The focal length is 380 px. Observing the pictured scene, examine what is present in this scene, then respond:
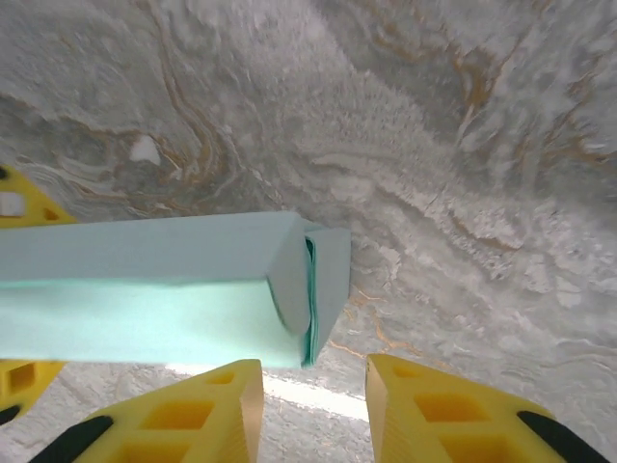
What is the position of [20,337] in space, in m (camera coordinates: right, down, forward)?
(-0.108, 0.039, 0.139)

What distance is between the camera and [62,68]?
250 mm

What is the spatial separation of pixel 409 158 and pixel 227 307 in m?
0.141

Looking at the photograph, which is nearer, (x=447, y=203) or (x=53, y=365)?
(x=53, y=365)

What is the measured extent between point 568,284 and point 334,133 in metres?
0.147

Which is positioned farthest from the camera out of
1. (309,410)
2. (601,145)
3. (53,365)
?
(309,410)

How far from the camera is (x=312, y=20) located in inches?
8.47

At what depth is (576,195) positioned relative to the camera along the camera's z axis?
0.191 m

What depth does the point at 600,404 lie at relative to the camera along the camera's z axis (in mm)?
192

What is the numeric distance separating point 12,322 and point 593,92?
0.277m

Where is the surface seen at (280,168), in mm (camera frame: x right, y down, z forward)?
(-18, -37, 222)

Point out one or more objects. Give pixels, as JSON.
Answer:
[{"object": "paper box", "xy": [145, 289]}]

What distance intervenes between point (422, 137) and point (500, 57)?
56 mm

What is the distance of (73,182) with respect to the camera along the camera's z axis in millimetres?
251

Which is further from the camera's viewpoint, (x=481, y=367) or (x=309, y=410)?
(x=309, y=410)

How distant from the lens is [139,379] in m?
0.246

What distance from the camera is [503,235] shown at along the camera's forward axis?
198mm

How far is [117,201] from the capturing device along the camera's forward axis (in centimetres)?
24.5
